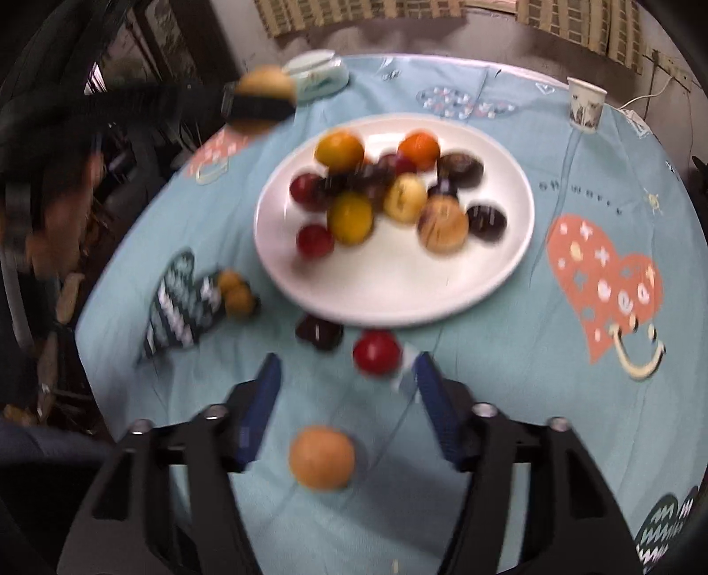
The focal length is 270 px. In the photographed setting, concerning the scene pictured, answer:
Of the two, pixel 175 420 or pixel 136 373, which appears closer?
pixel 175 420

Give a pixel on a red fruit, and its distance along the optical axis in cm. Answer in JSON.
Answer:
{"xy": [376, 353], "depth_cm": 16.7}

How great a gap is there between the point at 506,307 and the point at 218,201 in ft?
1.150

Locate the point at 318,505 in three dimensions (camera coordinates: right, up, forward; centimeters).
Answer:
(-2.2, -14.9, 14.3)

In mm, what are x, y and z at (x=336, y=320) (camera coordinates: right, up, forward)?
(-10, -23, 194)

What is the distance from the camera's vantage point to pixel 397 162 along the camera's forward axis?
8.70 inches

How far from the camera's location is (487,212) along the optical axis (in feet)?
0.599

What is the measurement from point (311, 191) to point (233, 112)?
0.474 feet

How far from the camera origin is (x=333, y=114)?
0.370 metres

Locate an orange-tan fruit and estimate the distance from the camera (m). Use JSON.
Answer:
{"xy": [322, 458], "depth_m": 0.137}

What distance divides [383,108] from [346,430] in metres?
0.418

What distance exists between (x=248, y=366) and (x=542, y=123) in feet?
1.589

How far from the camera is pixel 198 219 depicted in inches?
12.45

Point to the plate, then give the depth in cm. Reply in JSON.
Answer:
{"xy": [390, 301], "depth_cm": 19.8}

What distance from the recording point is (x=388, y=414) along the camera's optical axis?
16.8 centimetres

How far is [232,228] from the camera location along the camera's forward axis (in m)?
0.286

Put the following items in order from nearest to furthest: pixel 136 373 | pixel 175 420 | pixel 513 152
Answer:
pixel 175 420 < pixel 136 373 < pixel 513 152

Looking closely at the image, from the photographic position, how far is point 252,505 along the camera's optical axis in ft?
0.485

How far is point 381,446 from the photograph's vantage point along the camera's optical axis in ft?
0.519

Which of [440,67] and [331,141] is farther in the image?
[440,67]
